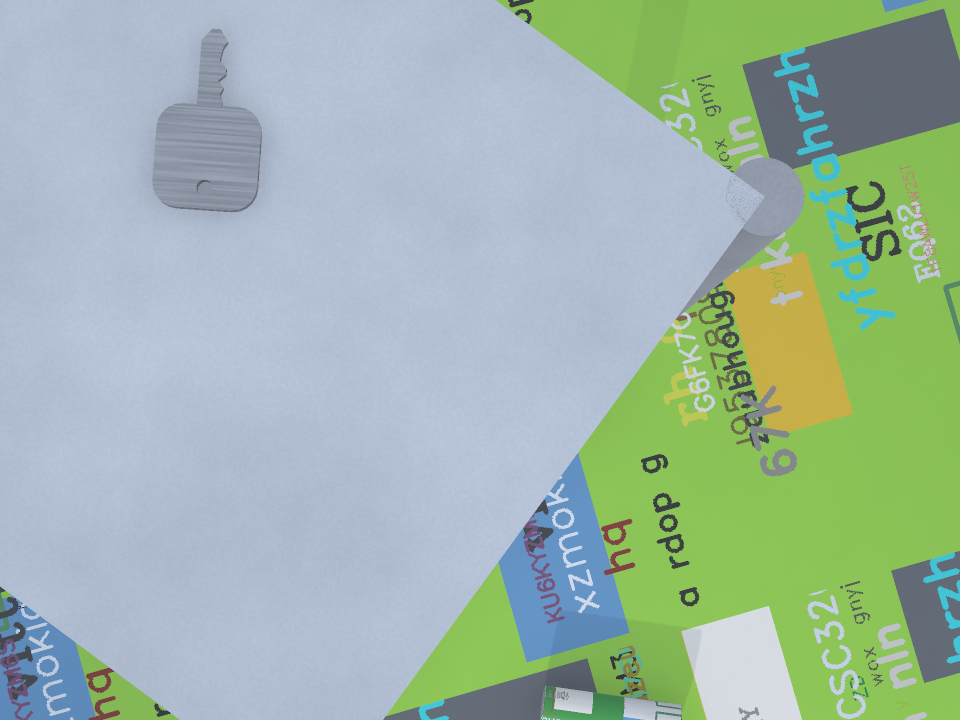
Is point x=600, y=695 nearer the camera than the key near x=208, y=144, or is it the reverse? Answer: key near x=208, y=144
What's the depth of point x=14, y=200 in this frame (cm)? Leave out the unit. Answer: 57.3
Let me know whether point x=925, y=580 is farther from the camera than 60 cm. True or false? Answer: true
Is the camera more than 220 cm away from point x=677, y=717? True or false? Answer: false
